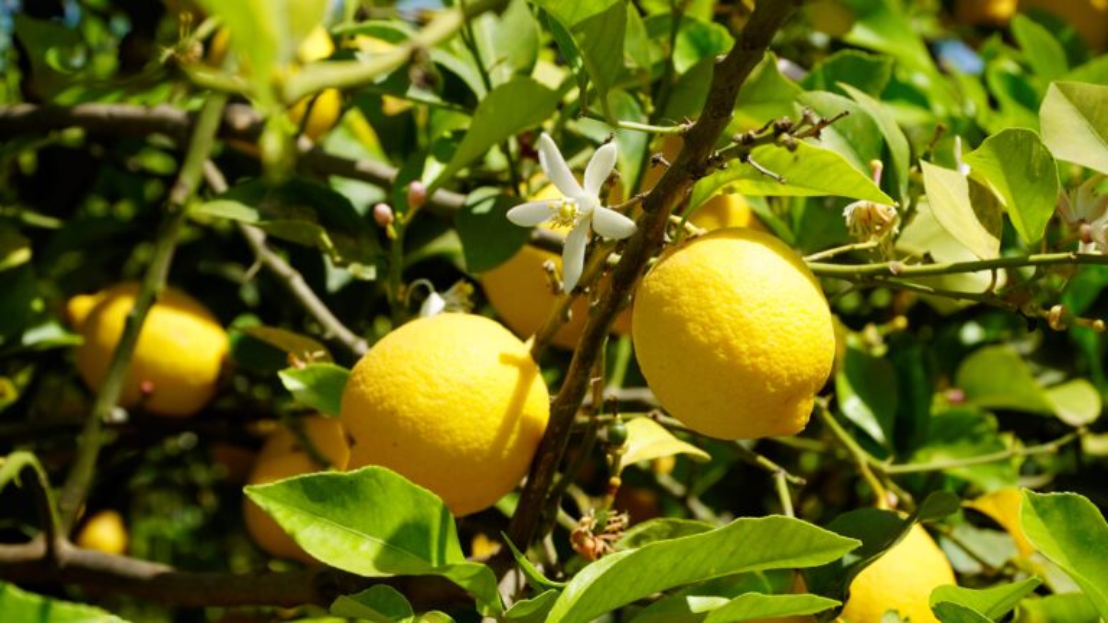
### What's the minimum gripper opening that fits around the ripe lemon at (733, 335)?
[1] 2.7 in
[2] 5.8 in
1

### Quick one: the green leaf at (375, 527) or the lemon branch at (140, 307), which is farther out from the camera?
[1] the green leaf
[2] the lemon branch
2

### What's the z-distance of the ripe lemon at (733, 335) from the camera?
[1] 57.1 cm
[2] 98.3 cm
1

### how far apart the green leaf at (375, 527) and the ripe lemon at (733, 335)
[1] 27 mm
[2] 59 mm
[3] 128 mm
3

